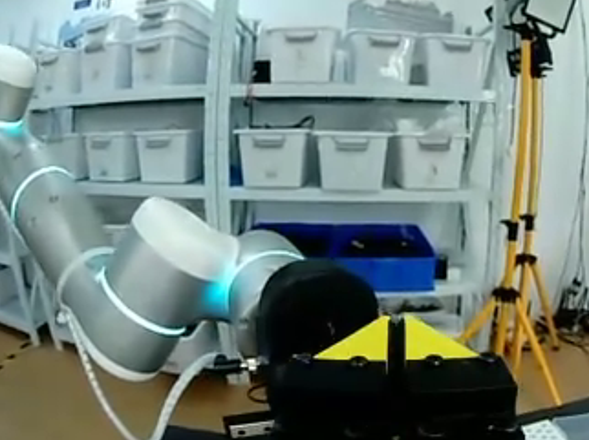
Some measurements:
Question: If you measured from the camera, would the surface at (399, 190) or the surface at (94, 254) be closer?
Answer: surface at (94, 254)

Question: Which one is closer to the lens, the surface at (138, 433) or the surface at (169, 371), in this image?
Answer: surface at (138, 433)

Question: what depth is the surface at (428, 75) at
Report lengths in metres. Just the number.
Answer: 1.43

